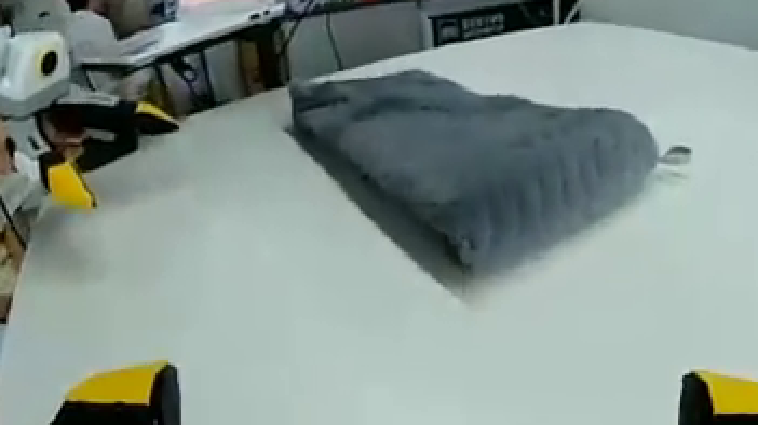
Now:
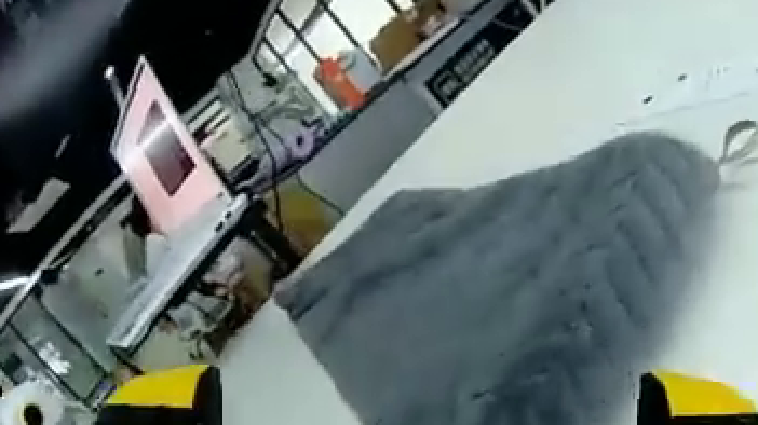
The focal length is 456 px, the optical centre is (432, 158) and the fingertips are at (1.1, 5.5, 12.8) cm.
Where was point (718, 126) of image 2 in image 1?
[667, 141]
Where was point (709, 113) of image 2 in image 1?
[663, 133]
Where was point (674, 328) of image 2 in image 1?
[585, 228]
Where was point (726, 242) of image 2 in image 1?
[638, 205]
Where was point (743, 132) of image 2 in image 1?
[680, 154]
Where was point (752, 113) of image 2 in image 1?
[691, 148]
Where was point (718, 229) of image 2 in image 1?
[640, 190]
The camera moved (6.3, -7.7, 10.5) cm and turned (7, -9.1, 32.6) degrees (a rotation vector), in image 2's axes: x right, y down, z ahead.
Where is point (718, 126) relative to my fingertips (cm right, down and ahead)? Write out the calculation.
Same point in image 1: (667, 141)
Lens distortion: too large to triangulate
Depth by eye ≈ 24.2 cm
Right of the camera ≈ 17.7 cm
Down from the camera ≈ -2.0 cm
Offset = (right, down, depth) − fingertips = (17.7, -2.0, 24.2) − (1.1, 5.5, 12.8) = (16.6, -7.5, 11.4) cm
Between the fingers? no
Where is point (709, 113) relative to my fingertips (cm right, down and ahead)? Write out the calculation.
Same point in image 1: (663, 133)
Lens distortion: too large to triangulate
Depth by eye ≈ 25.9 cm
Right of the camera ≈ 18.3 cm
Down from the camera ≈ -3.0 cm
Offset = (right, down, depth) − fingertips = (18.3, -3.0, 25.9) − (1.1, 5.5, 12.8) = (17.2, -8.5, 13.1) cm
Between the fingers? no
